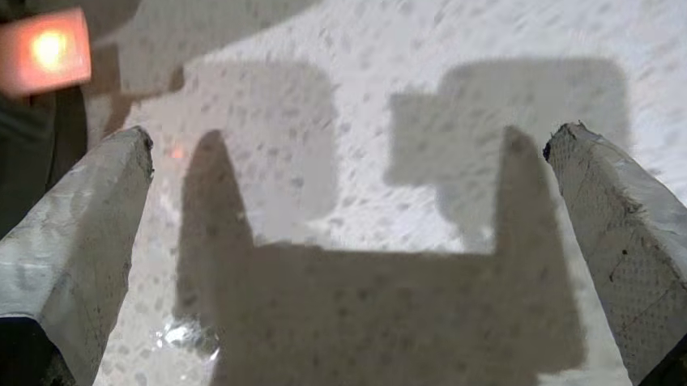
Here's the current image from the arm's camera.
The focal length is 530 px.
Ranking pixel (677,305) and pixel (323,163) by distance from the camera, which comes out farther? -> Pixel (323,163), it's more distant.
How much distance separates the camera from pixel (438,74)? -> 0.150 m.
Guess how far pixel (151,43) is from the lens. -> About 0.158 m.
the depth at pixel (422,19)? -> Roughly 0.155 m from the viewpoint.
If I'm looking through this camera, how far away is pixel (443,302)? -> Estimated at 0.135 m.
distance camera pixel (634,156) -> That's 0.141 m.
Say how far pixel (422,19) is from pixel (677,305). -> That's roughly 0.105 m.
